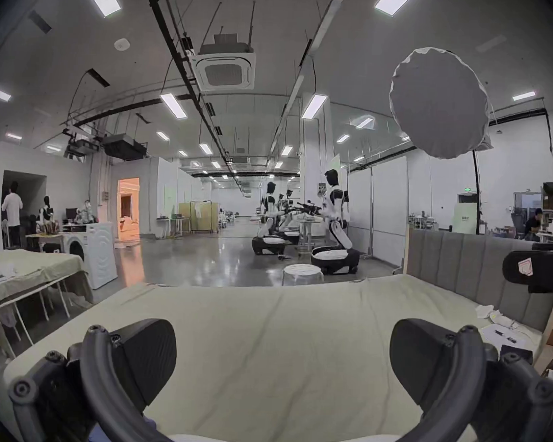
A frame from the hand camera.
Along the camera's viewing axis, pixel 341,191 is 2.58 meters out.
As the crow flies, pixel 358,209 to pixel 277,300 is 3.49 meters.
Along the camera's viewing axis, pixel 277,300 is 0.95 meters out.
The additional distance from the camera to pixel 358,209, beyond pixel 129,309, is 3.18 meters.
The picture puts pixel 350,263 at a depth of 2.59 meters.
